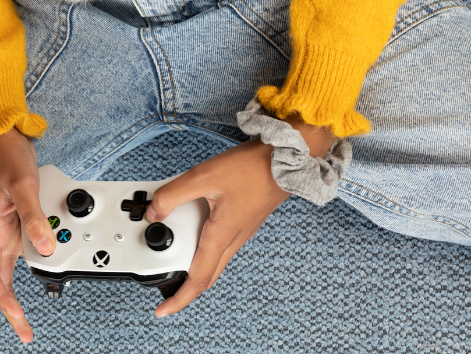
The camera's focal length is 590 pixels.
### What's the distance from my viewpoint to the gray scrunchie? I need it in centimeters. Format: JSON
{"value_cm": 45.9}

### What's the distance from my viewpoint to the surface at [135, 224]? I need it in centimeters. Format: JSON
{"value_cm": 48.1}

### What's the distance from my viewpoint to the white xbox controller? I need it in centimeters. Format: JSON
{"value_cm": 47.8}

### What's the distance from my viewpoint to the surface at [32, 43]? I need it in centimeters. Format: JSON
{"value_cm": 54.3}

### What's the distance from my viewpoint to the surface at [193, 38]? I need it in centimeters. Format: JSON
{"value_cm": 52.3}

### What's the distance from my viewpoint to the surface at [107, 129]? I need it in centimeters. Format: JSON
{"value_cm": 56.3}

